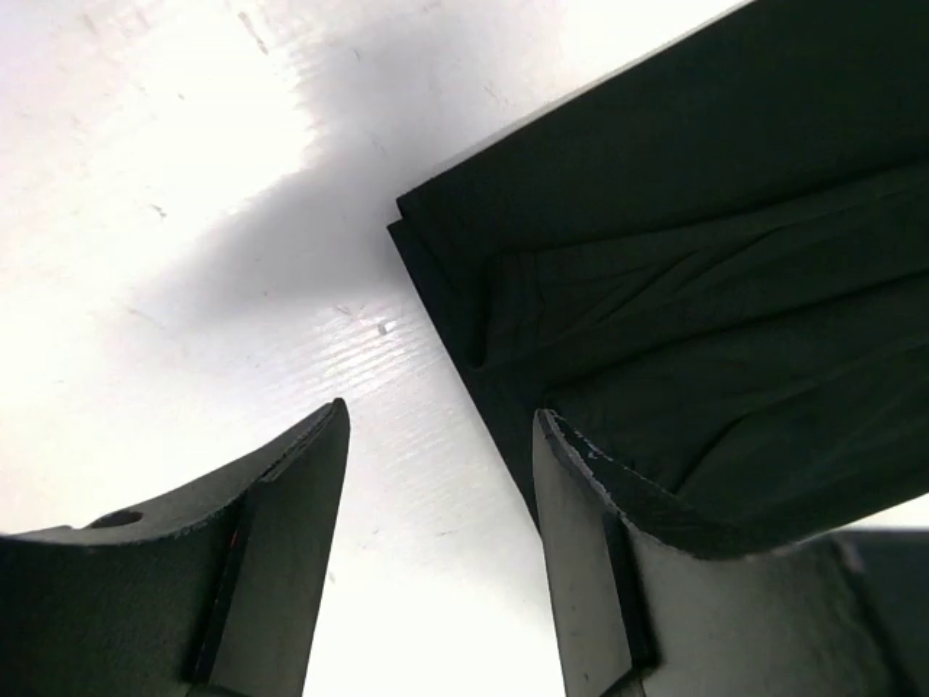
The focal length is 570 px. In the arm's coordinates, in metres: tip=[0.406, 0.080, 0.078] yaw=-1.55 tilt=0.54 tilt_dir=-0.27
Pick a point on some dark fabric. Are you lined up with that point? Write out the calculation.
Dark fabric: pixel (682, 265)
Where the gripper would land: (418, 335)
Offset right in the picture ≈ 0.098 m
Offset up in the picture ≈ 0.026 m
Picture right, in the arm's axes = (cos(yaw), sin(yaw)) = (cos(-1.55), sin(-1.55)) = (0.021, -1.000)
Picture up, in the arm's axes = (-sin(yaw), cos(yaw)) = (1.000, 0.021)
Move = offset right × picture right + offset up × picture up = 0.098 × (0.021, -1.000) + 0.026 × (1.000, 0.021) = (0.028, -0.097) m
Goal = tip + move = (0.406, 0.080) + (0.028, -0.097) = (0.434, -0.017) m
Distance to move = √(0.028² + (-0.097)²) = 0.101 m
Lined up (within 0.02 m)? 0.101 ≥ 0.02, so no
